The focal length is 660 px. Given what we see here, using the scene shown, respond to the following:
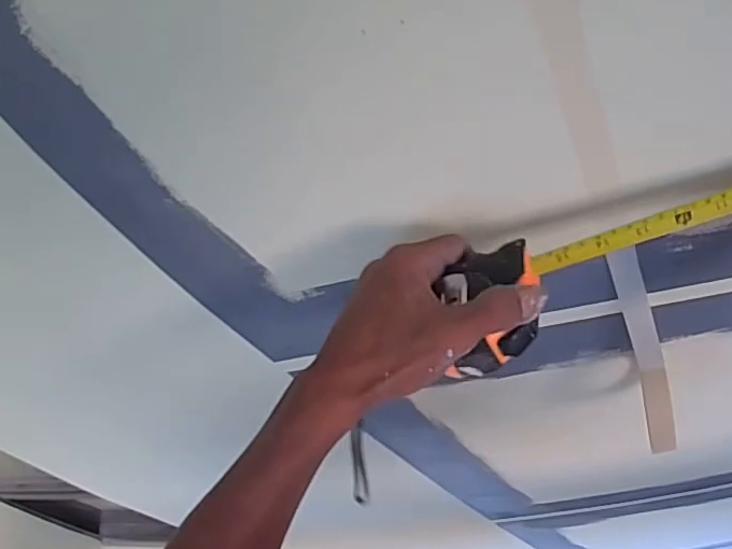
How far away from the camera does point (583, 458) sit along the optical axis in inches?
34.81

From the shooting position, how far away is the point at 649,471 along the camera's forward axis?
37.00 inches

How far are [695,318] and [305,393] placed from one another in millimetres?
343

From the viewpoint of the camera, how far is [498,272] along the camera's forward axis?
36.9 cm

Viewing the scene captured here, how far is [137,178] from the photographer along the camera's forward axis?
0.412 metres

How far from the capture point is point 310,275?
1.623 ft

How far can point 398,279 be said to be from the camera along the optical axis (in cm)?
36.7

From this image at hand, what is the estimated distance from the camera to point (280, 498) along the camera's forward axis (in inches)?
13.41

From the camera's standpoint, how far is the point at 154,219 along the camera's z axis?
1.456 ft

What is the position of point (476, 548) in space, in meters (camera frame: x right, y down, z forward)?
(0.296, 0.800, 1.796)

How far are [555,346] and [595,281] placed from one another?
4.26 inches

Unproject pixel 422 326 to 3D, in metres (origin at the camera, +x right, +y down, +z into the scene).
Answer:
(0.029, 0.027, 0.340)

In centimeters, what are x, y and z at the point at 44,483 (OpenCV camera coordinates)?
(-71.5, 43.0, 125.7)

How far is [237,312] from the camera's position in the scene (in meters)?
0.539
